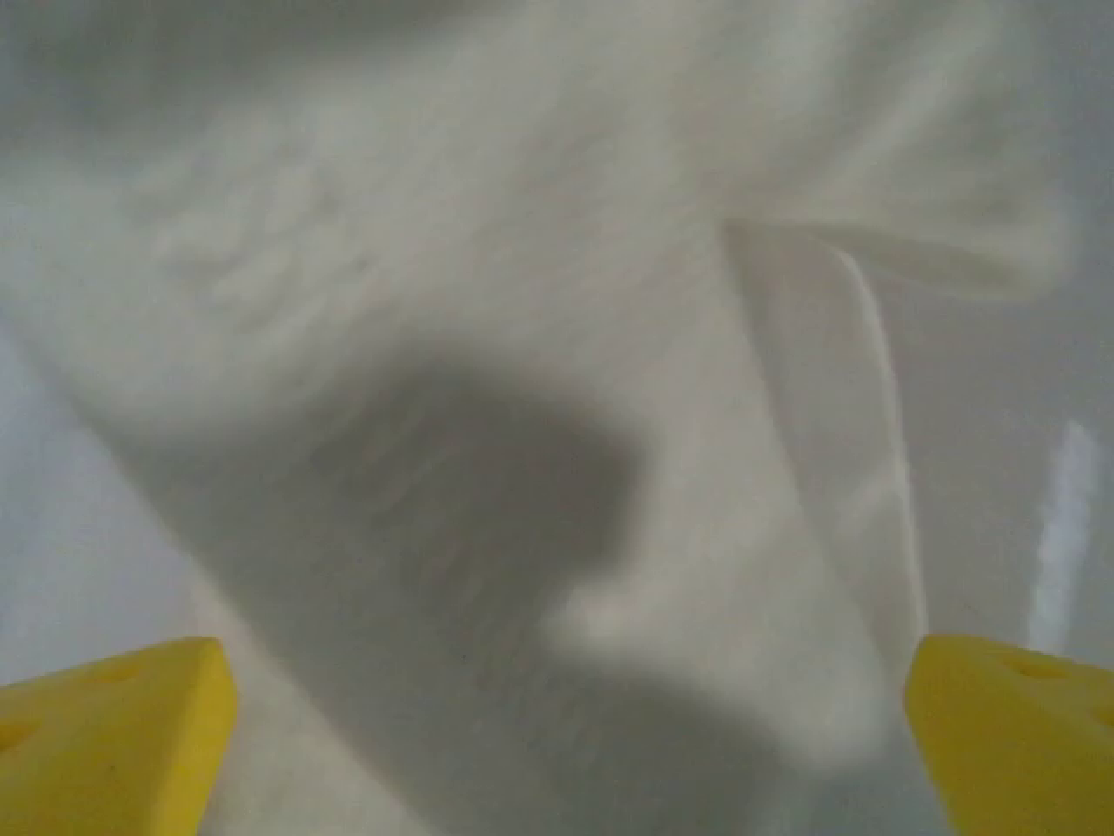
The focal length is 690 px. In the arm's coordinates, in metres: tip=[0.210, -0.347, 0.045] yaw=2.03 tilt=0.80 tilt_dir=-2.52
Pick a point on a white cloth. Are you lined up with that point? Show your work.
White cloth: pixel (540, 504)
Going straight down, the gripper lands at: (595, 669)
Gap right in the image ≈ -0.010 m
Gap up in the image ≈ 0.029 m
Image right, in the arm's axes = (cos(yaw), sin(yaw)) = (cos(2.03), sin(2.03)) = (-0.443, 0.896)
Image up, in the arm's axes = (-sin(yaw), cos(yaw)) = (-0.896, -0.443)
Move = gap right × image right + gap up × image up = -0.010 × (-0.443, 0.896) + 0.029 × (-0.896, -0.443) = (-0.022, -0.022) m
New position = tip + move = (0.210, -0.347) + (-0.022, -0.022) = (0.188, -0.369) m
Length of the move = √((-0.022)² + (-0.022)²) = 0.031 m
Lined up (within 0.02 m)? 0.031 ≥ 0.02, so no
